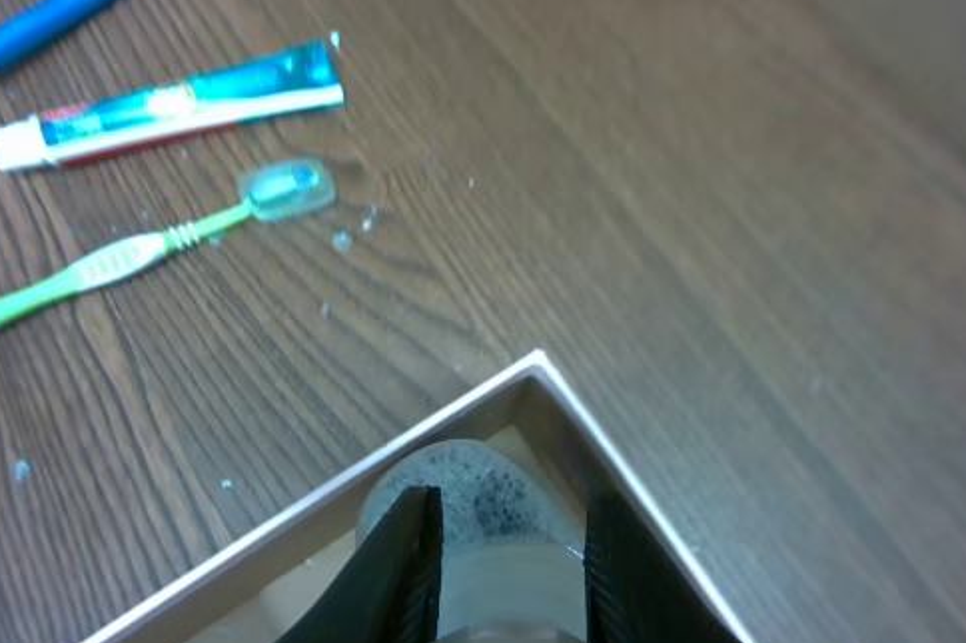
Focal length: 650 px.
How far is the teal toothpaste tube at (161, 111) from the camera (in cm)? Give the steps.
Physical span ≈ 2.2 cm
Endpoints: (155, 88), (168, 138)
Apparent span = √((168 − 155)² + (138 − 88)²) = 52 px
Depth = focal length × physical span ÷ apparent span = 650 × 2.2 ÷ 52 = 27.5 cm
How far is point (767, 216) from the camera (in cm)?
30.0
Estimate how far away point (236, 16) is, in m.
0.320
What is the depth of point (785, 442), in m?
0.264
